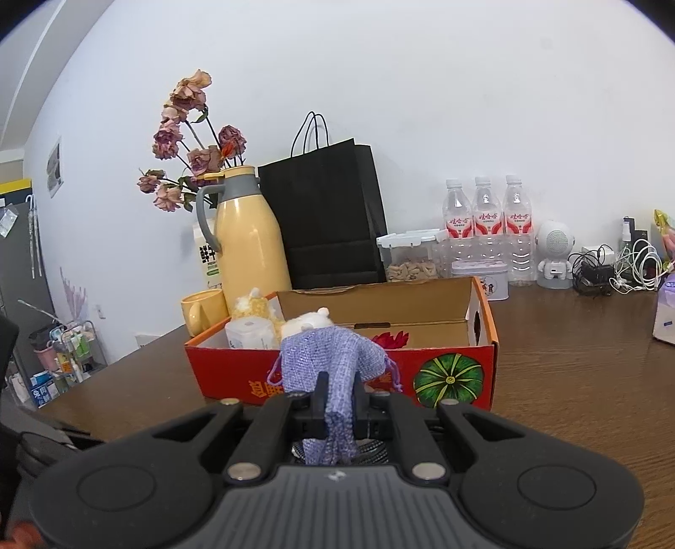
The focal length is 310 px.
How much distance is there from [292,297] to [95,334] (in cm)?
173.5

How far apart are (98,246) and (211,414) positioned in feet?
5.558

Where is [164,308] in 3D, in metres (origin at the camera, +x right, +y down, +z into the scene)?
(-0.696, 0.013, 1.120)

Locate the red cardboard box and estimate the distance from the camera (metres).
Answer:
(447, 372), 0.239 metres

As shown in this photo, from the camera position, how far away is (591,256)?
467 mm

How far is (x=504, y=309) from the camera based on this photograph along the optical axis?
475mm

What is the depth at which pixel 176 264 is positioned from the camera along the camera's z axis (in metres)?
1.011

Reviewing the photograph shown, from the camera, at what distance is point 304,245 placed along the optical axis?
0.669m

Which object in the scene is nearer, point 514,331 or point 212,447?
point 212,447

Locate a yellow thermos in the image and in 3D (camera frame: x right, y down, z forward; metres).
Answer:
(249,249), at (-0.165, -0.103, 0.561)

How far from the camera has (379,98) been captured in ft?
1.962

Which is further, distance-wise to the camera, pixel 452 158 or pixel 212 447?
pixel 452 158

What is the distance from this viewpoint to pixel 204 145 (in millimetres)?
817

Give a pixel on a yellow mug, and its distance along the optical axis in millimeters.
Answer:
[203, 313], 567 millimeters

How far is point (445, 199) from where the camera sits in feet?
1.993

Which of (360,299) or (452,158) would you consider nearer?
(360,299)

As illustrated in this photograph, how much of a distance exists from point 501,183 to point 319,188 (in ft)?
1.264

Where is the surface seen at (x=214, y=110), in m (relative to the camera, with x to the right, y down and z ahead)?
(-0.374, -0.590, 0.763)

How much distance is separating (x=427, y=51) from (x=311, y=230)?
0.505 metres

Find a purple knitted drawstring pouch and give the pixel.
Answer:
[333, 363]

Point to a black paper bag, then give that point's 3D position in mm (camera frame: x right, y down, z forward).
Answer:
(329, 220), at (-18, -173, 624)

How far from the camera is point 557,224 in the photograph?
0.497m
